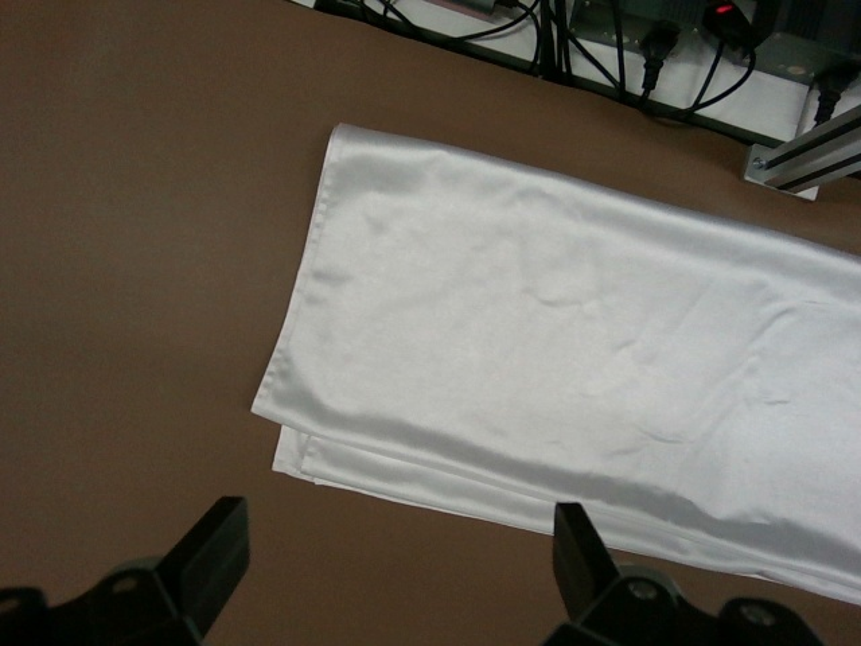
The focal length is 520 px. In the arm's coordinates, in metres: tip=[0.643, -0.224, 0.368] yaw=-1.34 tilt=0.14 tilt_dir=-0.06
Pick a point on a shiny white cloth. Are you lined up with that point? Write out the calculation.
Shiny white cloth: at (513, 339)
Going straight down, the gripper lands at: (412, 407)
Error right in the image ≈ 0.105 m
Error up in the image ≈ 0.066 m
Image right, in the arm's axes = (cos(yaw), sin(yaw)) = (cos(-1.34), sin(-1.34)) = (0.229, -0.973)
Image up, in the arm's axes = (-sin(yaw), cos(yaw)) = (0.973, 0.229)
Move = error right · image right + error up · image up = 0.105 · (0.229, -0.973) + 0.066 · (0.973, 0.229) = (0.088, -0.087) m
Target = tip + move = (0.643, -0.224) + (0.088, -0.087) = (0.731, -0.311) m
Length of the move = √(0.088² + (-0.087)²) = 0.124 m
Lined up (within 0.02 m)? 0.124 ≥ 0.02, so no
